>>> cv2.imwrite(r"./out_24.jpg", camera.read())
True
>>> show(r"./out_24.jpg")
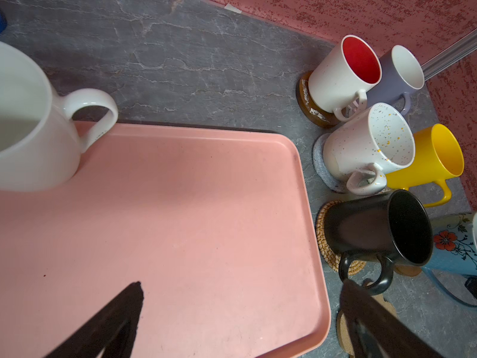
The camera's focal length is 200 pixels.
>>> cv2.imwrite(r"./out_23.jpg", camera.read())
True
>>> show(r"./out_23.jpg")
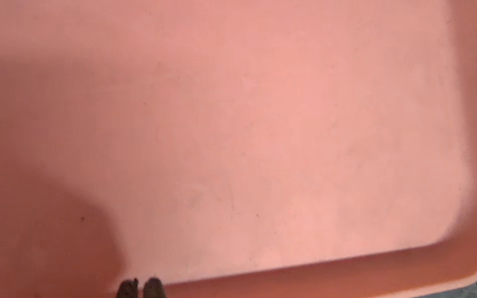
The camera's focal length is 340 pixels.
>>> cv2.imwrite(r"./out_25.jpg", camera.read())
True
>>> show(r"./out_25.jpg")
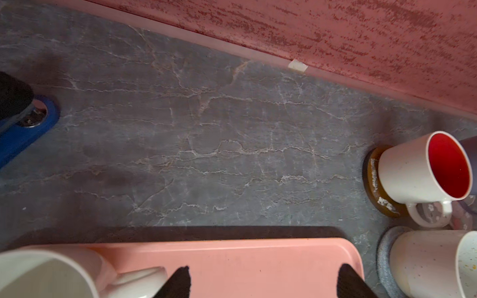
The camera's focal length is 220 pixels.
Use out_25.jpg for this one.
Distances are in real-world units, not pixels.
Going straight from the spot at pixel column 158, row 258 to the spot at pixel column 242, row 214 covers 10 centimeters.
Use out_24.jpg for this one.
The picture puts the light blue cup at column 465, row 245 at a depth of 25 centimeters.
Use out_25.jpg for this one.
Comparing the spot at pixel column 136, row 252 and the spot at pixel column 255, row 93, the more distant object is the spot at pixel column 255, row 93.
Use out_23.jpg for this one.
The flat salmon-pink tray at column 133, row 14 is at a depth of 11 centimeters.
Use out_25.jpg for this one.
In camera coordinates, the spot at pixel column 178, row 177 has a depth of 27 centimeters.
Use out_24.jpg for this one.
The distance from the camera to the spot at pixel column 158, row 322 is 21 centimeters.
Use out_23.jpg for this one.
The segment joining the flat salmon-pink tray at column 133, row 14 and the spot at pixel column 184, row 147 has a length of 5 centimeters.
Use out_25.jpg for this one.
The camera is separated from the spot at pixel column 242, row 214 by 28 centimeters.
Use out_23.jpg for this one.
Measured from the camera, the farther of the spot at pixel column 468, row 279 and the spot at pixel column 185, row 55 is the spot at pixel column 468, row 279.
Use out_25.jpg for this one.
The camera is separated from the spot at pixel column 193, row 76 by 31 centimeters.
